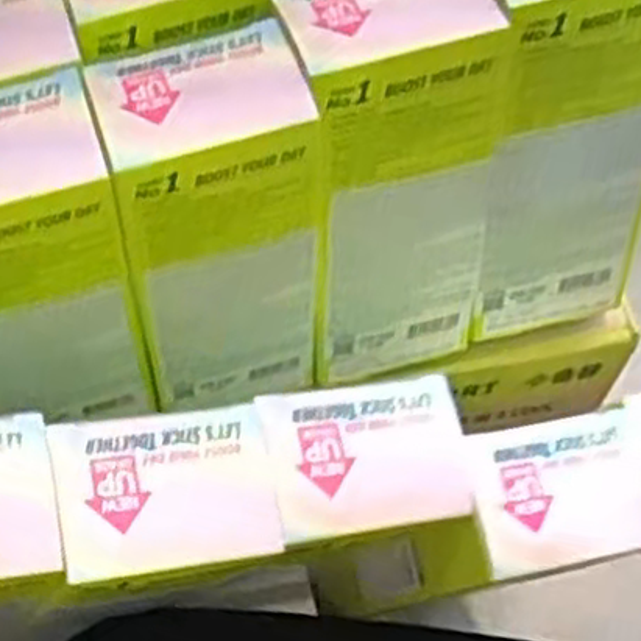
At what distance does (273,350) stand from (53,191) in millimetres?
149

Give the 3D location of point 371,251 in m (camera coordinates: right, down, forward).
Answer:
(0.020, -0.027, 0.435)

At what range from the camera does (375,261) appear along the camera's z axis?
44.0 centimetres

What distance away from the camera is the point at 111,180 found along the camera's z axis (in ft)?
1.15

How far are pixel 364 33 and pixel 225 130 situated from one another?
0.199 ft

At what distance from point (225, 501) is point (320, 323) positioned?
0.14 metres

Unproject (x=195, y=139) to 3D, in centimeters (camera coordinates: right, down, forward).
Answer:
(-4.1, -5.8, 35.4)

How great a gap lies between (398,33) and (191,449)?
15.7cm

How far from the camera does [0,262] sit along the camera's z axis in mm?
362

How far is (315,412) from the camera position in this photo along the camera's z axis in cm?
35.7

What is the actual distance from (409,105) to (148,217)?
0.10 meters

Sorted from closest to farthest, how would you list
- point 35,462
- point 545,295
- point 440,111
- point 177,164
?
point 35,462 < point 177,164 < point 440,111 < point 545,295

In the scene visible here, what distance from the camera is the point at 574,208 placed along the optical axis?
46.2 centimetres

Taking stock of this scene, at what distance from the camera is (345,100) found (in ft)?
1.24

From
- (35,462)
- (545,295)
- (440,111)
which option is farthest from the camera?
(545,295)

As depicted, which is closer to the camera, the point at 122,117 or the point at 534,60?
the point at 122,117

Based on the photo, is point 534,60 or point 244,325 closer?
point 534,60

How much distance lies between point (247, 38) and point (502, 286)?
0.17 meters

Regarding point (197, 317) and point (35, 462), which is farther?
point (197, 317)

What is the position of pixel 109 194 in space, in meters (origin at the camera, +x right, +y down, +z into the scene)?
(-0.069, -0.042, 0.354)

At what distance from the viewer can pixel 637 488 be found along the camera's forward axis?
39.3 cm

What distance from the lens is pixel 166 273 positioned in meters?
0.40

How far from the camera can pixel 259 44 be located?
0.38 m
